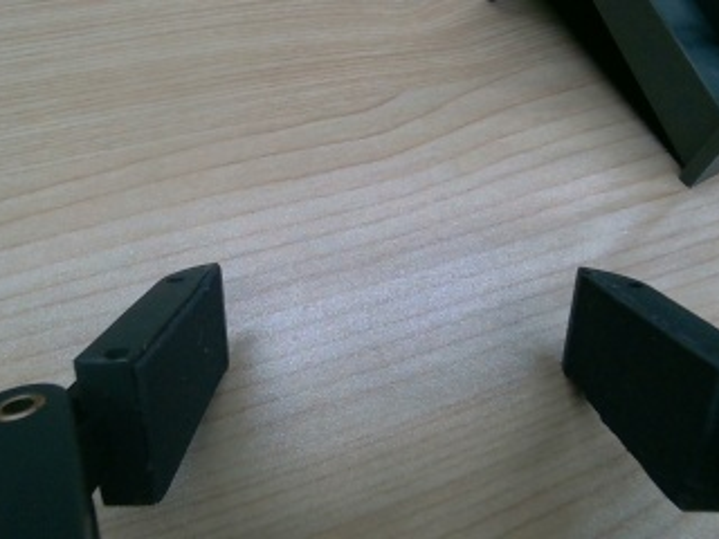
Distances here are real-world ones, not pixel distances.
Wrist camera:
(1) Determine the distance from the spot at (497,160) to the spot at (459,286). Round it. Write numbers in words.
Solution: four centimetres
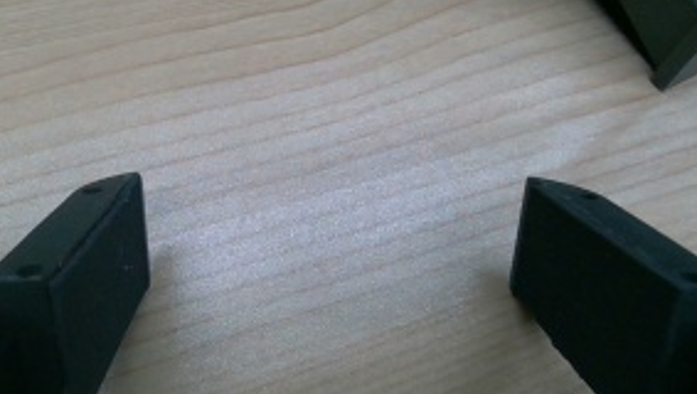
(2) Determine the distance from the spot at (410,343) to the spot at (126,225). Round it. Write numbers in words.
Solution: six centimetres
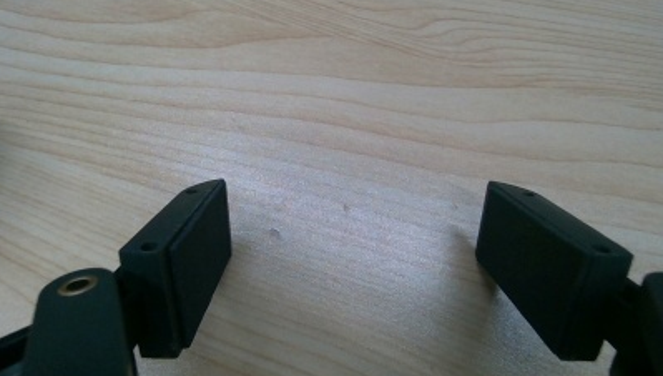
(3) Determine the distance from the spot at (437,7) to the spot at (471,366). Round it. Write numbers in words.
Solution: fourteen centimetres
